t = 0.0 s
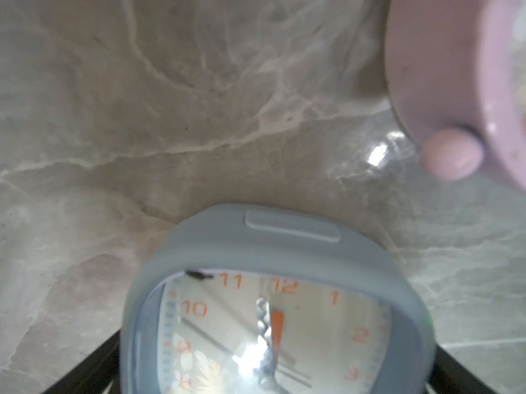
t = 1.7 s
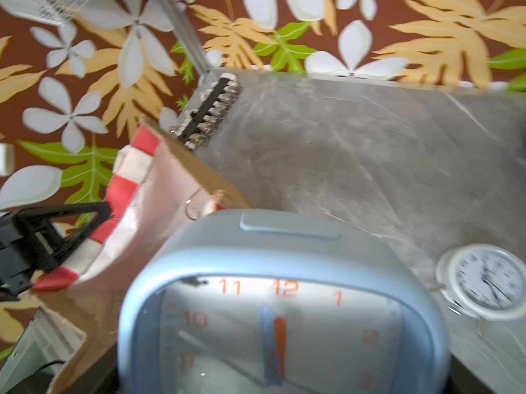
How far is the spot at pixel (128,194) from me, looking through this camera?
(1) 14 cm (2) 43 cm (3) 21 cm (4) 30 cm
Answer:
(4)
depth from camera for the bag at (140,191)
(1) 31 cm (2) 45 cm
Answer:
(1)
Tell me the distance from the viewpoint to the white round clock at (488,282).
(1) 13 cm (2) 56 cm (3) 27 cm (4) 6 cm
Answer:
(3)
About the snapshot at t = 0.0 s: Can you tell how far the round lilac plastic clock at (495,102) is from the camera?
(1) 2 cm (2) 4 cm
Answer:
(2)
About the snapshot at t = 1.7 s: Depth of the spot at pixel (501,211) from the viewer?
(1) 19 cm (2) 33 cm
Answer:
(2)
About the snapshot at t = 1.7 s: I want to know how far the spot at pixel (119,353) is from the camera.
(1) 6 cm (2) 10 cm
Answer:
(1)
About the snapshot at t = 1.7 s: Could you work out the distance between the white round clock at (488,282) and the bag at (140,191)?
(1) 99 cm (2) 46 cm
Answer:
(2)
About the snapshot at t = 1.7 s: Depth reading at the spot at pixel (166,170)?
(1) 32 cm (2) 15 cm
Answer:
(1)
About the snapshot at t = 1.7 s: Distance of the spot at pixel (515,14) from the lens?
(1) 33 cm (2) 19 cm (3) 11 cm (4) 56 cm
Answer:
(1)
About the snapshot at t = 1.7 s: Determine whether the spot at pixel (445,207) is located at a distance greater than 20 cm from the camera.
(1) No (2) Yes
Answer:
(2)
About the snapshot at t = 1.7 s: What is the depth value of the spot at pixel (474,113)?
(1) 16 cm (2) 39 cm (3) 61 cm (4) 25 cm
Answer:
(2)
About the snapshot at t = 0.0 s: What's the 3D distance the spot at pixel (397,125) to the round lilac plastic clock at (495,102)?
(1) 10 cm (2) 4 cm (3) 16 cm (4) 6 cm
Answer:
(2)
